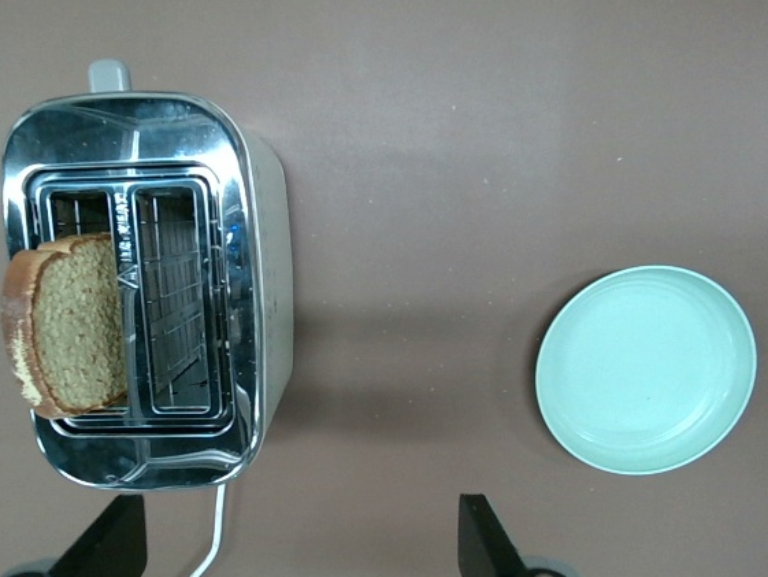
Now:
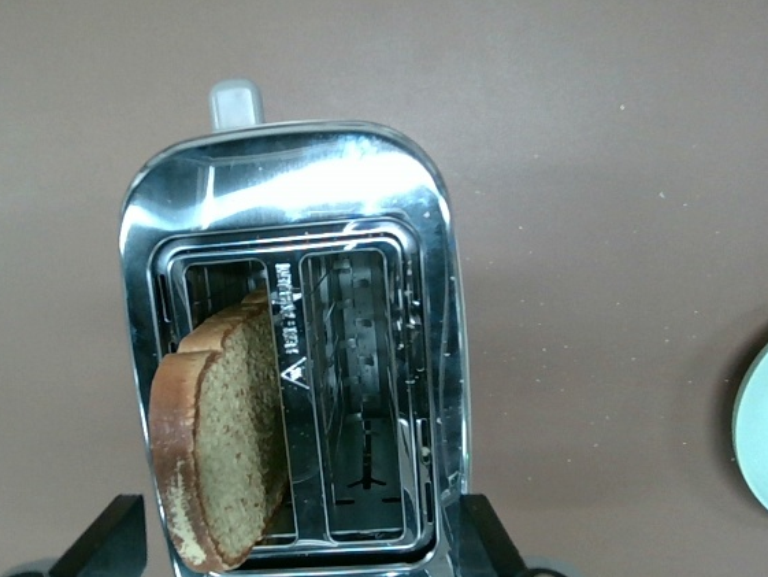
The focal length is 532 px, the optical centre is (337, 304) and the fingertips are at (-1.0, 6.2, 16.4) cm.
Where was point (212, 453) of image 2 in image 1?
[51, 322]
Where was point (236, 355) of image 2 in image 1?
[85, 261]
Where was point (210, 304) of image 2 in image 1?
[78, 229]
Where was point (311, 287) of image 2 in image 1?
[145, 214]
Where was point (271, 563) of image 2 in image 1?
[109, 428]
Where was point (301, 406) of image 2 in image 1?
[132, 302]
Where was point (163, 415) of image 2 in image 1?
[11, 287]
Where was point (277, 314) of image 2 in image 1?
[115, 231]
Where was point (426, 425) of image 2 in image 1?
[225, 322]
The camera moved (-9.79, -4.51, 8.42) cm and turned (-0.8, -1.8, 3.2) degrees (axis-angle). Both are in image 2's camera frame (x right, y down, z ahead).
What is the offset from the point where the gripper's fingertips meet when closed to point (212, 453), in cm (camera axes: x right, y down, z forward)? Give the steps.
Match in image 1: (51, 322)
Lens distortion: small
Corrected for the turn = (51, 322) rotated by (0.8, 1.8, -3.2) degrees = (74, 330)
Parallax in x = 74 - 212 = -138 px
Pixels from centre = 74 - 337 = -263 px
Depth = (focal length × move right - pixels from centre × move ahead) / parallax = (532 × (-9.79) - (-263) × 8.42) / (-138) = (-5208.28 - (-2214.46)) / (-138) = -2993.82 / (-138) = 21.7 cm
Right of the camera = (x - centre x) × depth / focal length = (212 - 337) × 21.7 / 532 = -5.1 cm
Down from the camera = (y - centre y) × depth / focal length = (453 - 304) × 21.7 / 532 = 6.1 cm
Offset = (right, down, depth) - fingertips = (-5.1, 6.1, 21.7) - (-1.0, 6.2, 16.4) = (-4.1, -0.1, 5.3) cm
Would the fingertips close on that exact spot? no
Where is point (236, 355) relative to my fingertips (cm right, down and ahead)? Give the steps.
Match in image 1: (85, 261)
Lens distortion: small
Corrected for the turn = (85, 261) rotated by (0.8, 1.8, -3.2) degrees = (103, 268)
Parallax in x = 103 - 236 = -133 px
Pixels from centre = 103 - 337 = -234 px
Depth = (focal length × move right - pixels from centre × move ahead) / parallax = (532 × (-9.79) - (-234) × 8.42) / (-133) = (-5208.28 - (-1970.28)) / (-133) = -3238 / (-133) = 24.3 cm
Right of the camera = (x - centre x) × depth / focal length = (236 - 337) × 24.3 / 532 = -4.6 cm
Down from the camera = (y - centre y) × depth / focal length = (355 - 304) × 24.3 / 532 = 2.3 cm
Offset = (right, down, depth) - fingertips = (-4.6, 2.3, 24.3) - (-1.0, 6.2, 16.4) = (-3.6, -3.9, 7.9) cm
Would the fingertips close on that exact spot? no
